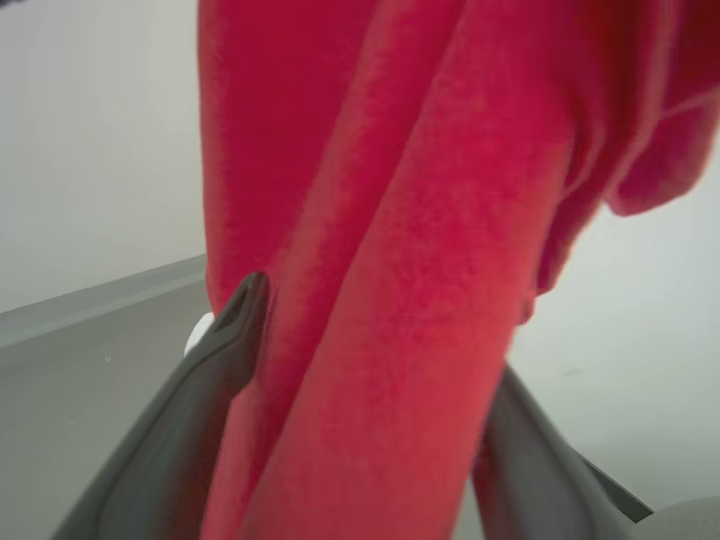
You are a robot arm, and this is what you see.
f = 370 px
The distance between the camera and the spot at pixel (112,148) comes out to 0.626 metres.
Looking through the camera, the spot at pixel (74,250) is about 0.671 metres away.
Taking depth into account, the spot at pixel (74,250) and the spot at pixel (643,286) are 1.009 metres apart.
Measured point to point, the spot at pixel (14,417) and the spot at pixel (683,401) are 1.062 metres apart.
Measured from the camera, the spot at pixel (113,51) is 0.547 metres away.
